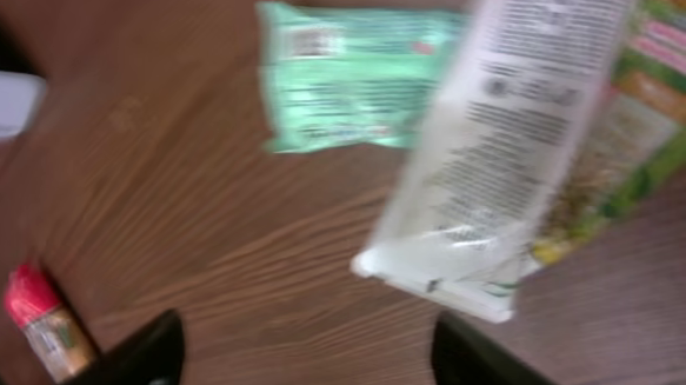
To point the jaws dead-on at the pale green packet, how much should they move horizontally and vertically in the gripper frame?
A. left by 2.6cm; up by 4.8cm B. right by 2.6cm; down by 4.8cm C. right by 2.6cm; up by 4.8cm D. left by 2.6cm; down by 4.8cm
C. right by 2.6cm; up by 4.8cm
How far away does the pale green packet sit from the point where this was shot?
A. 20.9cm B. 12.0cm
A. 20.9cm
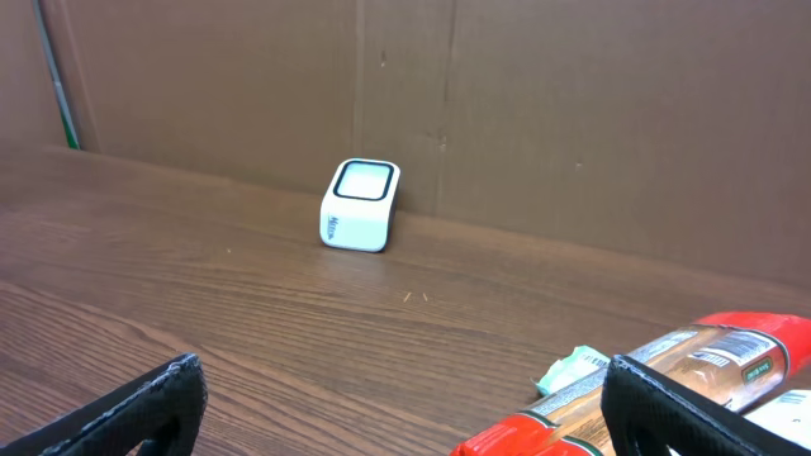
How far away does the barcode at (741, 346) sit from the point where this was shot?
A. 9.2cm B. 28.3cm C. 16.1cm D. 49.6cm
B. 28.3cm
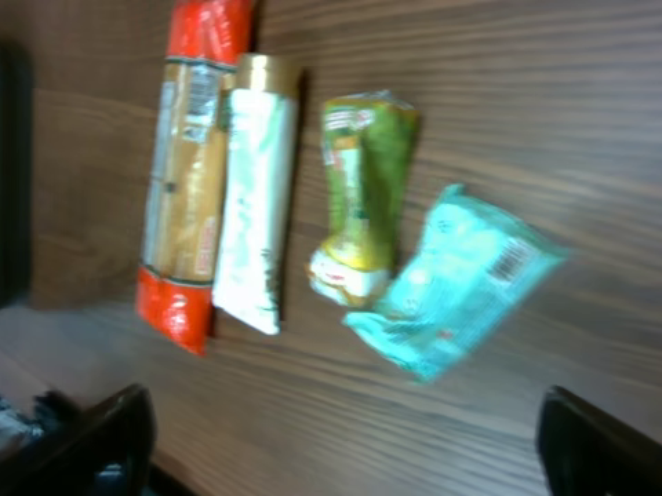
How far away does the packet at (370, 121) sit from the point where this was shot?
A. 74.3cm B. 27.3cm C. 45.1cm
B. 27.3cm
